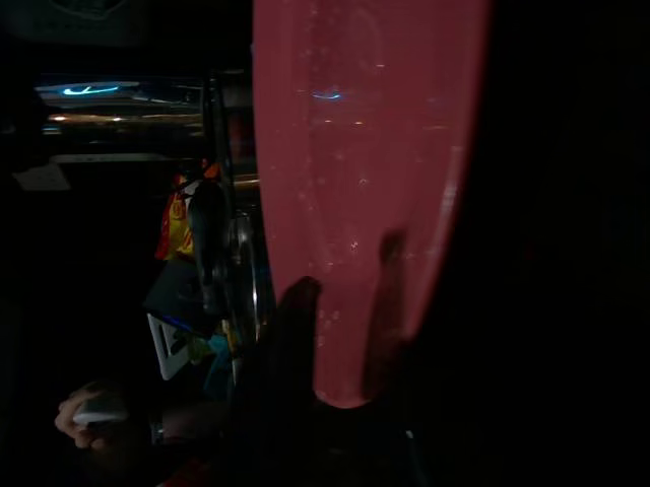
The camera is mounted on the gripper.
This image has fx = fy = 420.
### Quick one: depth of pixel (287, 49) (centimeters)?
about 18.5 centimetres

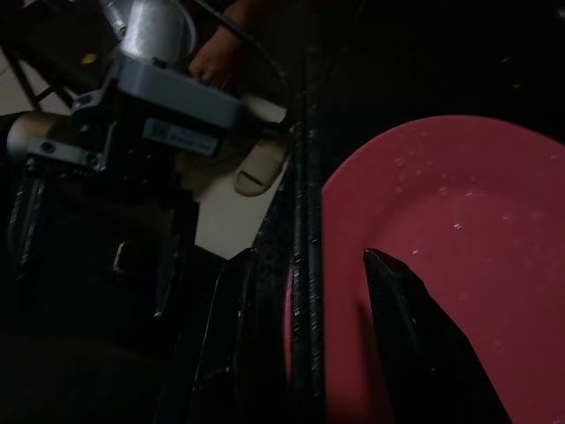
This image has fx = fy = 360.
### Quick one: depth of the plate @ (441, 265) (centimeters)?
about 16.2 centimetres

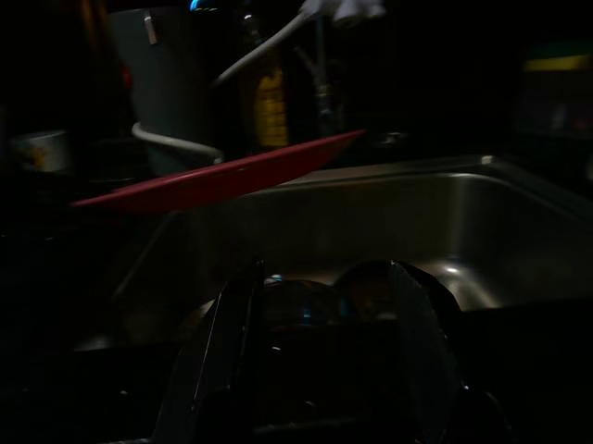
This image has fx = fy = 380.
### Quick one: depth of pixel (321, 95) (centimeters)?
about 58.3 centimetres

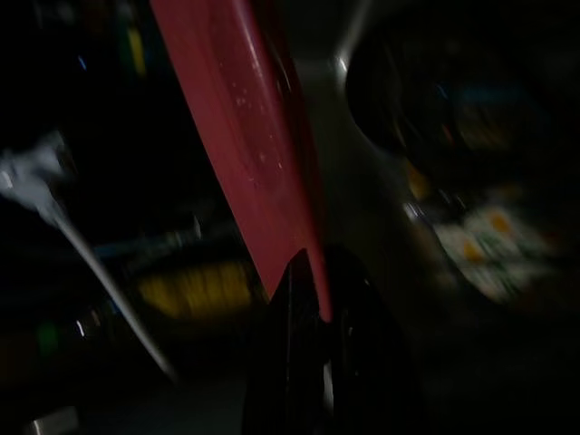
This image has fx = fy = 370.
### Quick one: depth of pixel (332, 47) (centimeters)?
about 55.3 centimetres

